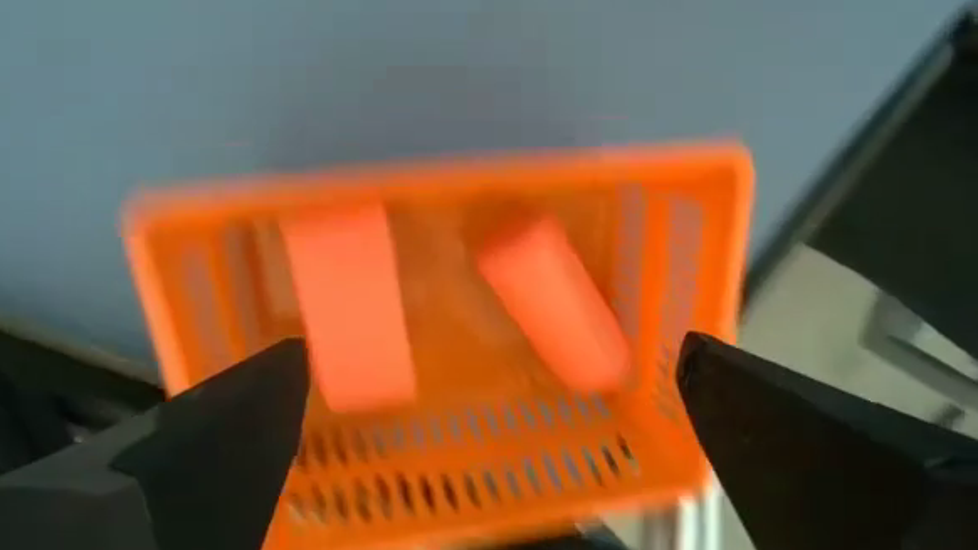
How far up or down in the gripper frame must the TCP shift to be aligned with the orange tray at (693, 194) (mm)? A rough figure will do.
up: 23mm

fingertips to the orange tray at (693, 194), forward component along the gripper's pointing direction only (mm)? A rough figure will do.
~49mm

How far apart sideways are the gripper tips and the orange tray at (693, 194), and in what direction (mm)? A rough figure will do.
right: 57mm

